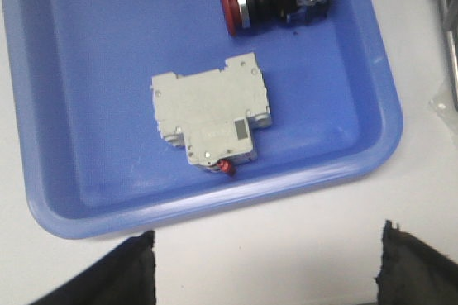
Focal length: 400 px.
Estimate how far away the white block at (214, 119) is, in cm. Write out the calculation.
Physical size ≈ 7.5 cm
Opposite edges: (160, 133), (268, 107)
Apparent size = √((268 − 160)² + (133 − 107)²) = 111 px
Depth = focal length × physical size ÷ apparent size = 400 × 7.5 ÷ 111 = 27.0 cm
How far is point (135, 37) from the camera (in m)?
0.323
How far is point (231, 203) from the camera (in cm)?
27.1
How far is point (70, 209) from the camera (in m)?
0.289
